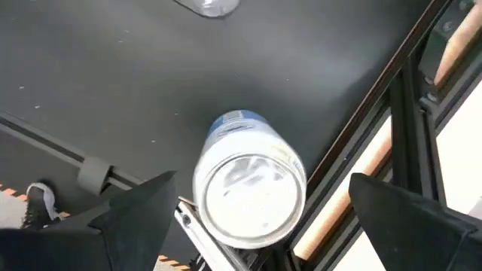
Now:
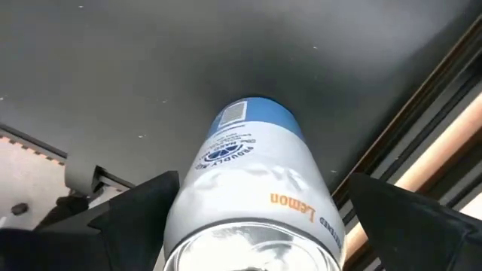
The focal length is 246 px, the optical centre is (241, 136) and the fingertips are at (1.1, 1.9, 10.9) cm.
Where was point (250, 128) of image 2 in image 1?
[246, 122]
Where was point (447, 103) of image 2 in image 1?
[371, 122]
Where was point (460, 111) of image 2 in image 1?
[378, 129]
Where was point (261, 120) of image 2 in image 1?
[251, 119]
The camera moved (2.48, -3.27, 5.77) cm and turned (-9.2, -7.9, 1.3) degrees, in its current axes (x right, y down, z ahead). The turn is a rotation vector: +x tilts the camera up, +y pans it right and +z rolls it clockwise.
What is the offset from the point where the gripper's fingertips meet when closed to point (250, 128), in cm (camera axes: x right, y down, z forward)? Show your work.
Same point in image 1: (246, 122)
Lens distortion: small
Without the rotation = (246, 122) rotated by (9.2, 7.9, -1.3) degrees = (280, 81)
Shift in y = 81 − 128 = -47 px
Pixels from centre = 81 − 136 = -55 px
Depth = (focal length × move down − pixels from centre × move ahead) ÷ shift = (246 × (-3.27) − (-55) × 5.77) ÷ (-47) = (-804.42 − (-317.35)) ÷ (-47) = -487.07 ÷ (-47) = 10.4 cm
Right of the camera = (x − centre x) × depth ÷ focal length = (250 − 241) × 10.4 ÷ 246 = 0.4 cm
Down from the camera = (y − centre y) × depth ÷ focal length = (128 − 136) × 10.4 ÷ 246 = -0.3 cm
Offset = (right, down, depth) − fingertips = (0.4, -0.3, 10.4) − (1.1, 1.9, 10.9) = (-0.7, -2.2, -0.5) cm
Would the fingertips close on that exact spot? no
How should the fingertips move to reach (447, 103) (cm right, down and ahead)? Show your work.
Same point in image 1: (371, 122)
Lens distortion: small
Without the rotation = (371, 122) rotated by (9.2, 7.9, -1.3) degrees = (421, 75)
Shift in y = 75 − 103 = -28 px
Pixels from centre = 75 − 136 = -61 px
Depth = (focal length × move down − pixels from centre × move ahead) ÷ shift = (246 × (-3.27) − (-61) × 5.77) ÷ (-28) = (-804.42 − (-351.97)) ÷ (-28) = -452.45 ÷ (-28) = 16.2 cm
Right of the camera ≈ 13.8 cm
Down from the camera ≈ -2.2 cm
Offset = (right, down, depth) − fingertips = (13.8, -2.2, 16.2) − (1.1, 1.9, 10.9) = (12.7, -4.1, 5.3) cm
Would the fingertips close on that exact spot? no
